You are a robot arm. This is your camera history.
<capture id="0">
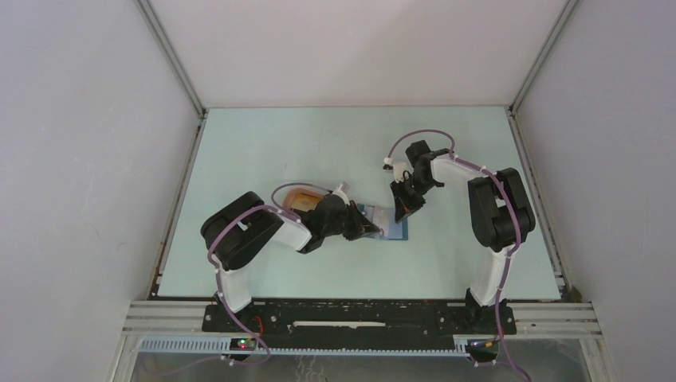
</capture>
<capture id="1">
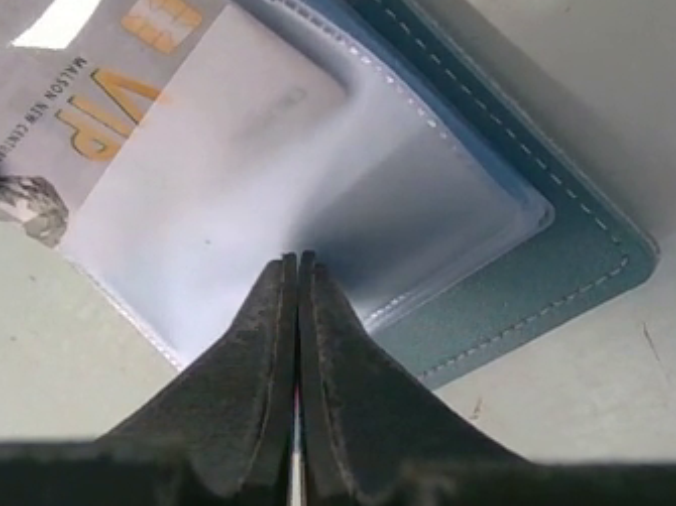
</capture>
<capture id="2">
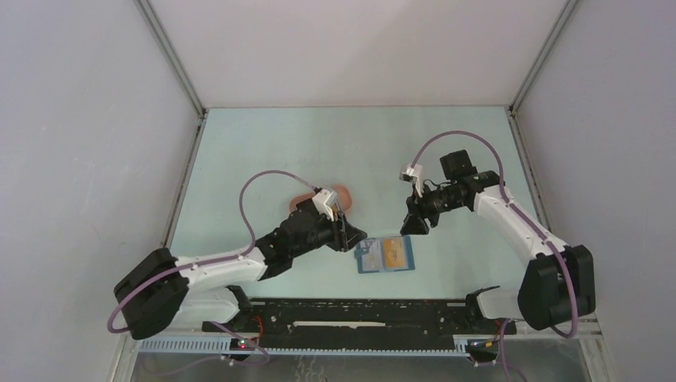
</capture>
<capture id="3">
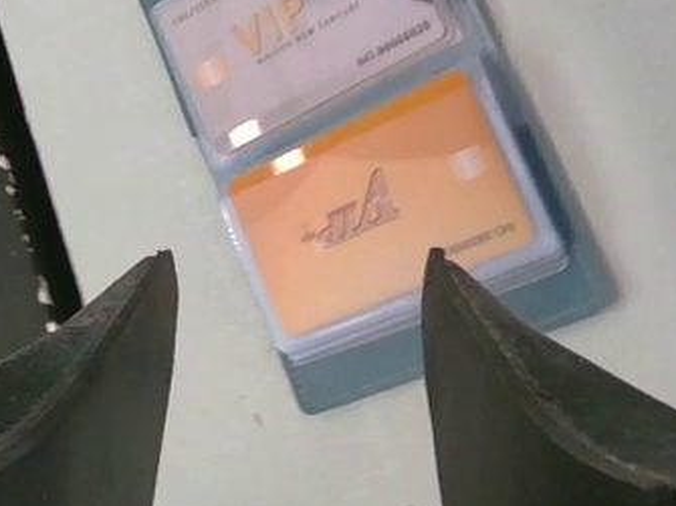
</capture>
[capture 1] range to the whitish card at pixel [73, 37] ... 12.7 cm.
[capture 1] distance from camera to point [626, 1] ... 11.0 cm.
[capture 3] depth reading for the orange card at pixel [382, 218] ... 26.2 cm.
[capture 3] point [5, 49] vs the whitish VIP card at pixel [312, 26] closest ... The whitish VIP card at pixel [312, 26].
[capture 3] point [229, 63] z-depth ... 28.8 cm.
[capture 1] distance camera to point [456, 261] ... 13.3 cm.
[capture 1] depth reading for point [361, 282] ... 14.4 cm.
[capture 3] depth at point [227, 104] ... 29.1 cm.
